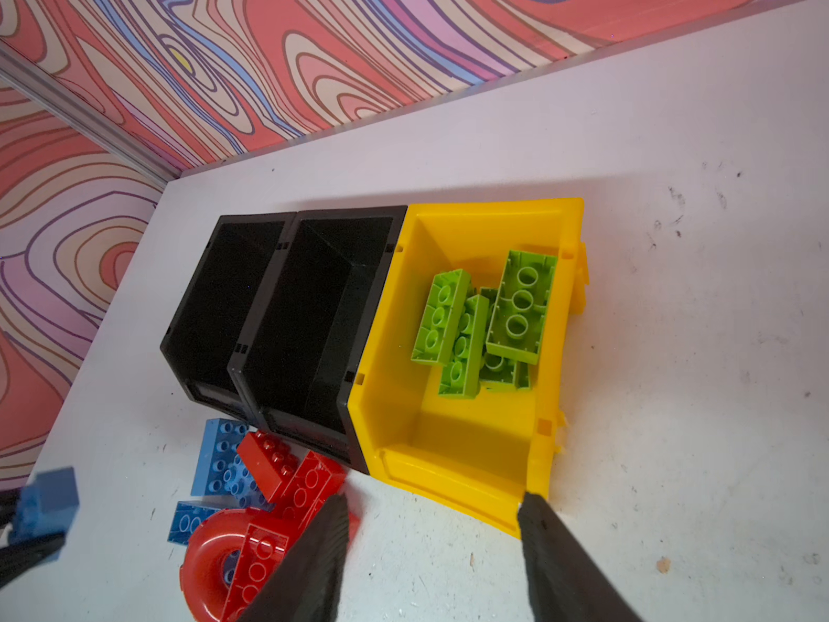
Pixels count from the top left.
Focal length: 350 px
Distance from the claw tips to the yellow bin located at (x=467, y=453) is estimated at 169 mm.
